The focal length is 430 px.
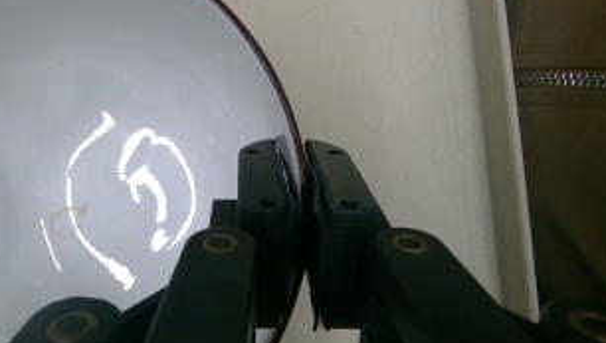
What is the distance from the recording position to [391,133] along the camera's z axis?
0.517ft

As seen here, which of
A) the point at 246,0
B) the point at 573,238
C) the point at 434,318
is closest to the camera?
the point at 434,318

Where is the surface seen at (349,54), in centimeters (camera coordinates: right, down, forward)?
(1.6, -4.1, 15.7)

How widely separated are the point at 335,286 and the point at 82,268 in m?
0.110

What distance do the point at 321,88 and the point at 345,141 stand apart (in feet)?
0.068

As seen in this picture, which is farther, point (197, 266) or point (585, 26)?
point (585, 26)

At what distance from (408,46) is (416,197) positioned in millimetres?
53

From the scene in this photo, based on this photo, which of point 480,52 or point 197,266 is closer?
point 197,266

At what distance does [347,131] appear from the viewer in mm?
157

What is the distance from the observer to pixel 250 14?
15.5 cm

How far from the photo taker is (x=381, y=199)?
0.517 ft

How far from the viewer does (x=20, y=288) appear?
0.141m

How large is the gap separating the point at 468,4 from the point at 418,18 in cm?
1.7

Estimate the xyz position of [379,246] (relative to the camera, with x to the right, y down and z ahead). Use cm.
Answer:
(1.3, 1.3, 7.5)

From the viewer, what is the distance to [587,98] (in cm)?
17.6

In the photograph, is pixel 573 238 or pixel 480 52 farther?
pixel 573 238

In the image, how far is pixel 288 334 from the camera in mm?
155

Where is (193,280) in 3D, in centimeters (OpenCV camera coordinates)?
(-1.7, 1.7, 6.4)

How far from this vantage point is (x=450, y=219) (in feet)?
0.520

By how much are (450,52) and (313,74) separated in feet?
0.158

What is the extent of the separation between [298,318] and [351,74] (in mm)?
90

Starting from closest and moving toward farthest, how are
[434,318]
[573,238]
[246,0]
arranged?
[434,318] → [246,0] → [573,238]

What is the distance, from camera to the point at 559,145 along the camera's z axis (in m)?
0.176
